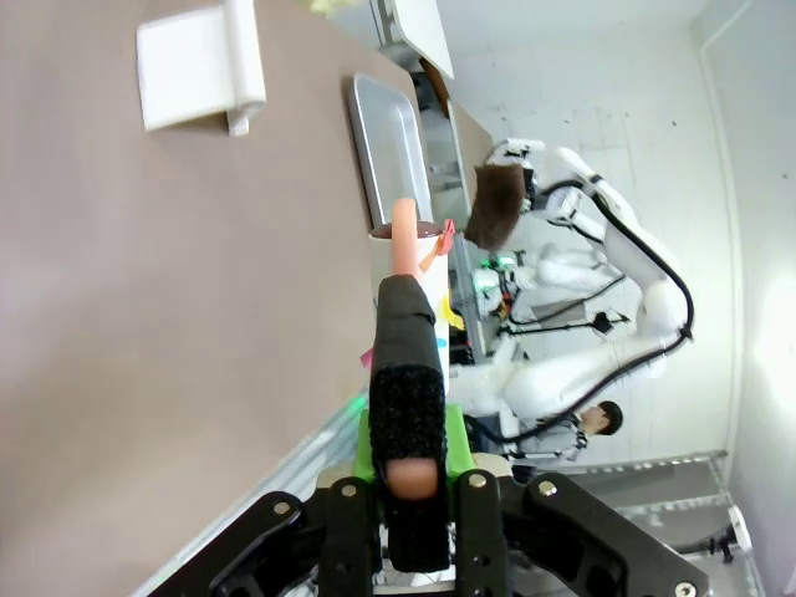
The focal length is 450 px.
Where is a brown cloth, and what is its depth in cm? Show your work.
Position in the image: (501, 183)
Endpoints: (488, 250), (503, 166)
Size in the image = sqrt((503 - 488)**2 + (250 - 166)**2) = 85 px
Real size ~ 15.5 cm
Distance from the camera = focal length * real size / size in the image = 450 * 15.5 / 85 = 82.1 cm
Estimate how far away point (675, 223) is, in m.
3.522
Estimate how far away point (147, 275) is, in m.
0.329
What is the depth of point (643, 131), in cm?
343.7
